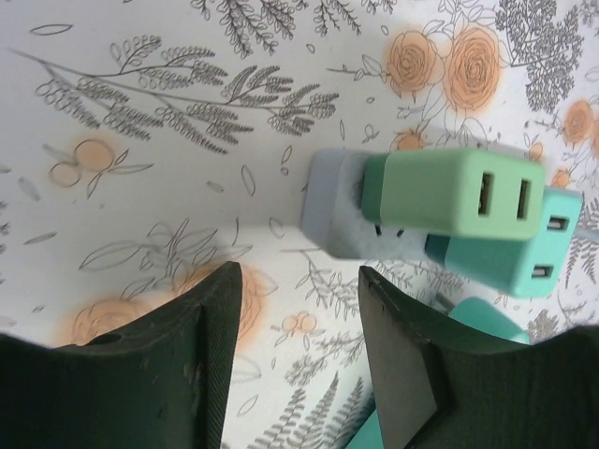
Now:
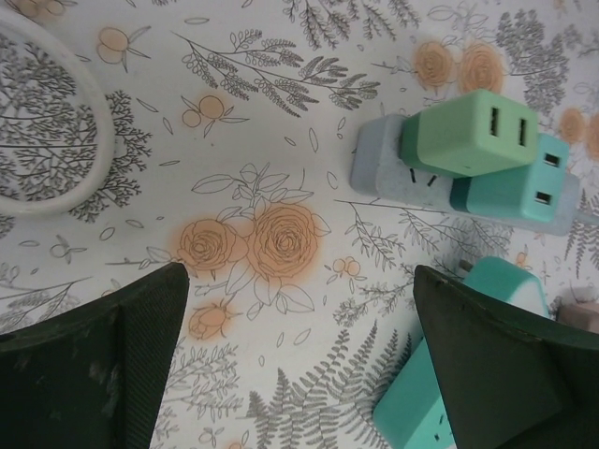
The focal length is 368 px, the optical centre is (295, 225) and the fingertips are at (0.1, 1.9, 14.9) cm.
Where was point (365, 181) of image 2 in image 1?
[318, 231]
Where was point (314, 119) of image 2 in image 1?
[247, 153]
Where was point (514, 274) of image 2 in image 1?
[493, 318]
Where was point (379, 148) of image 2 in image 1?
[333, 198]
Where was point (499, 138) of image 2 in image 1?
[489, 218]
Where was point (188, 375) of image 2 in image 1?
out of view
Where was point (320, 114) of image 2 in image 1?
[256, 146]
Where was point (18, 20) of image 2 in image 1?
out of view
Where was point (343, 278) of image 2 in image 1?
[295, 336]
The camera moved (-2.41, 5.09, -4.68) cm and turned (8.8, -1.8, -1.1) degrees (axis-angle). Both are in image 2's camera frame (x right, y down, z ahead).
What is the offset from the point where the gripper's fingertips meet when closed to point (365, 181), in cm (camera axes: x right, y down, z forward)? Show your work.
Match in image 1: (318, 231)
Lens distortion: small
Corrected for the turn = (318, 231) rotated by (-8.8, 1.8, 1.1) degrees = (329, 289)
Parallax in y = 289 - 181 = 108 px
Pixels from centre = 289 - 225 = 64 px
Depth = (focal length · move down - pixels from centre · move ahead) / parallax = (368 · 5.09 - 64 · (-4.68)) / 108 = (1873.12 - (-299.52)) / 108 = 2172.64 / 108 = 20.1 cm
Right of the camera = (x - centre x) · depth / focal length = (365 - 295) · 20.1 / 368 = 3.8 cm
Down from the camera = (y - centre y) · depth / focal length = (181 - 225) · 20.1 / 368 = -2.4 cm
From the fingertips = (right, down, depth) - fingertips = (3.8, -2.4, 20.1) - (0.1, 1.9, 14.9) = (3.7, -4.3, 5.2) cm
Is that point where the fingertips would close? no
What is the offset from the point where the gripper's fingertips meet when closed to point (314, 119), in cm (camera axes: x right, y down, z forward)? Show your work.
Match in image 1: (247, 153)
Lens distortion: small
Corrected for the turn = (247, 153) rotated by (-8.8, 1.8, 1.1) degrees = (260, 210)
Parallax in y = 210 - 119 = 91 px
Pixels from centre = 210 - 225 = -15 px
Depth = (focal length · move down - pixels from centre · move ahead) / parallax = (368 · 5.09 - (-15) · (-4.68)) / 91 = (1873.12 - 70.2) / 91 = 1802.92 / 91 = 19.8 cm
Right of the camera = (x - centre x) · depth / focal length = (314 - 295) · 19.8 / 368 = 1.0 cm
Down from the camera = (y - centre y) · depth / focal length = (119 - 225) · 19.8 / 368 = -5.7 cm
From the fingertips = (right, down, depth) - fingertips = (1.0, -5.7, 19.8) - (0.1, 1.9, 14.9) = (0.9, -7.6, 4.9) cm
Is that point where the fingertips would close? no
